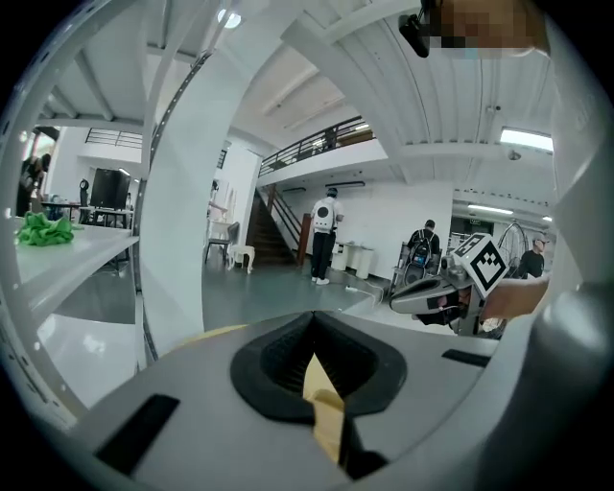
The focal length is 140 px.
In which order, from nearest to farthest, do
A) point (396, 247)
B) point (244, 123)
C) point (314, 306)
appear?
point (314, 306) < point (396, 247) < point (244, 123)

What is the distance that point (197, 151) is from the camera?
0.371 m

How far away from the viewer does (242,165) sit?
284.7cm

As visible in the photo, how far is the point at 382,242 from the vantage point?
3.469m

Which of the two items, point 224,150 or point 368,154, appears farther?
point 224,150

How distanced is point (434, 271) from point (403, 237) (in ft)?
3.518

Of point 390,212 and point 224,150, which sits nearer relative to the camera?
point 390,212

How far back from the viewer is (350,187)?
3927 millimetres

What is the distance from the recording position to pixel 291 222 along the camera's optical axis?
4250mm

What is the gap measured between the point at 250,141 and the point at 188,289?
712.7 cm

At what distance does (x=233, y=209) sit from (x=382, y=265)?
379.1cm

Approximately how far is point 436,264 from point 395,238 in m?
1.135

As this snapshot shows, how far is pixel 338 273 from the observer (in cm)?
346.6

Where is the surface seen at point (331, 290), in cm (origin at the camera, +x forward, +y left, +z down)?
(238.7, -38.3, 81.4)

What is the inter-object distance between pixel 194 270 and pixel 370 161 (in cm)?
314.6

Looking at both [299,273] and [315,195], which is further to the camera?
[315,195]

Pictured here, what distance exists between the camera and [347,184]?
3918mm

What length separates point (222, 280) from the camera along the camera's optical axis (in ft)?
6.315

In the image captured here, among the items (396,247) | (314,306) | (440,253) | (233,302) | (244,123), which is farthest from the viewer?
(244,123)

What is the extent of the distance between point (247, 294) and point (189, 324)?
136.6 cm

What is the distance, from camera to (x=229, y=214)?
3048 mm

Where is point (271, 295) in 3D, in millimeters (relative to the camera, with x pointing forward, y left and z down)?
(1837, 508, 715)

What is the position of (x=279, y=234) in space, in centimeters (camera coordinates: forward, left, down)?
(434.6, 89.5, -24.9)
